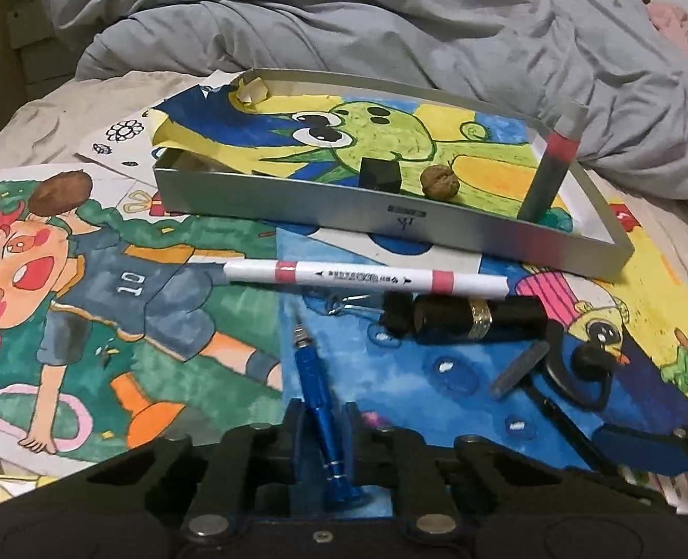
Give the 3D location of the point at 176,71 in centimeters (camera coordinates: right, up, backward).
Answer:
(-24.2, 31.9, -48.3)

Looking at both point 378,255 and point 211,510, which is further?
point 378,255

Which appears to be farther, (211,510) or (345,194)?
(345,194)

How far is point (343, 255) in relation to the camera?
0.242 meters

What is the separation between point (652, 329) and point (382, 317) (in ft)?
0.720

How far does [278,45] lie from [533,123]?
1.086 ft

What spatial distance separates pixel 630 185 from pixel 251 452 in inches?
21.27

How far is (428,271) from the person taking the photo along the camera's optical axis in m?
0.202

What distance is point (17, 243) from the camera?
0.698 feet

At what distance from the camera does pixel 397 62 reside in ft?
1.347

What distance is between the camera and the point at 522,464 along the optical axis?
7.6 cm

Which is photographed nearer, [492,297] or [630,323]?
[492,297]

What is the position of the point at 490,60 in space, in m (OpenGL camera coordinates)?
(0.181, 0.272, -0.400)

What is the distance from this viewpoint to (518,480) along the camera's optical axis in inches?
2.89

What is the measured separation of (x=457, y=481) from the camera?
0.080 meters

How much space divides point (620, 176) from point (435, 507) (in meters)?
0.515

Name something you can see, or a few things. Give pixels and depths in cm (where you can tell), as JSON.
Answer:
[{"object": "football drawing", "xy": [59, 299], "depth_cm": 18.8}, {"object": "gold band", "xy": [480, 319]}, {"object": "red band", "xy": [561, 148]}, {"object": "blue drawing", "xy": [423, 377], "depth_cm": 18.8}, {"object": "black cube", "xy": [380, 174], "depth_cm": 27.1}]

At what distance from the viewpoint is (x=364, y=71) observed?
421mm
